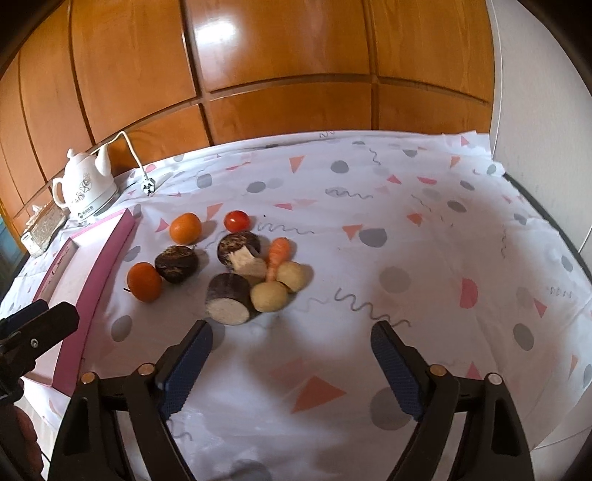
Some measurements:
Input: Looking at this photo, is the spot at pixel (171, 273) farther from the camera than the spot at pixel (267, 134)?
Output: no
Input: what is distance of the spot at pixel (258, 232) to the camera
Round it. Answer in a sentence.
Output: The spot at pixel (258, 232) has a depth from the camera of 26 centimeters.
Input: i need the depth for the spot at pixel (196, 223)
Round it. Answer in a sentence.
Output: From where the picture was taken, the spot at pixel (196, 223) is about 25 centimeters away.
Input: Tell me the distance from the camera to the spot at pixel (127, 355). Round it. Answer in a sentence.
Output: The image puts the spot at pixel (127, 355) at a depth of 15 centimeters.
